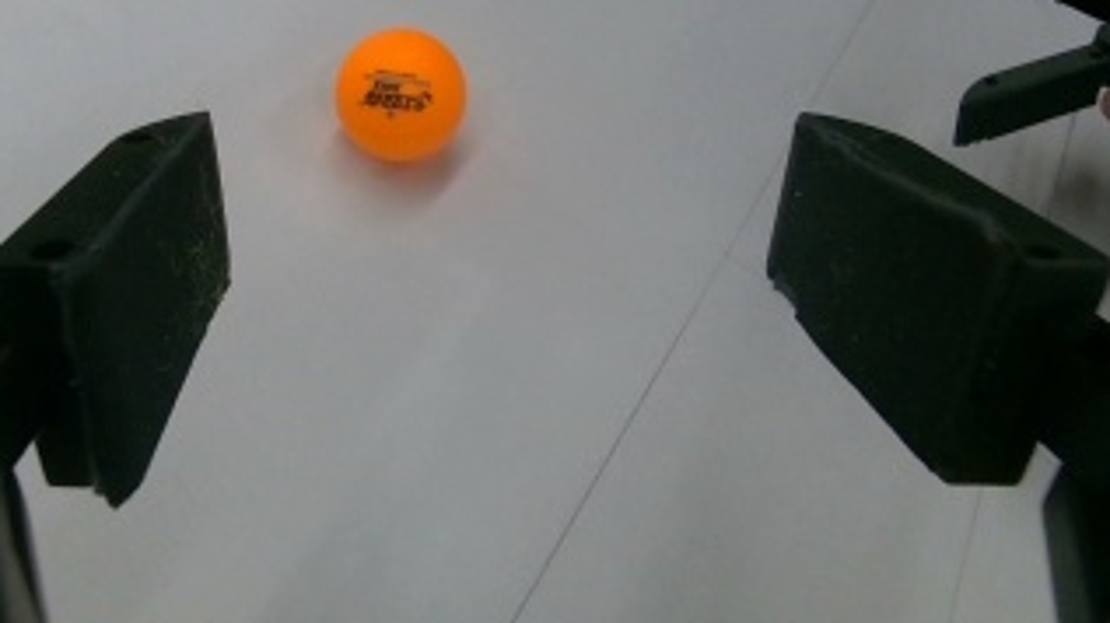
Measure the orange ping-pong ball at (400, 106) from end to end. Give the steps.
Real size ≈ 3.8 cm
Edges: (400, 29), (400, 159)
Size in pixels = 159 - 29 = 130 px
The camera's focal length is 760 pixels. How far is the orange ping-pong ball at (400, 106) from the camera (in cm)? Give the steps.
Depth = focal length * real size / size in pixels = 760 * 3.8 / 130 = 22.2 cm
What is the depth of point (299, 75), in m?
0.26
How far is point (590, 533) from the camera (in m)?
0.19
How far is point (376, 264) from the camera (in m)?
0.22
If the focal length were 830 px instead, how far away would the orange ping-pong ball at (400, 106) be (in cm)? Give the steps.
Depth = focal length * real size / size in pixels = 830 * 3.8 / 130 = 24.3 cm
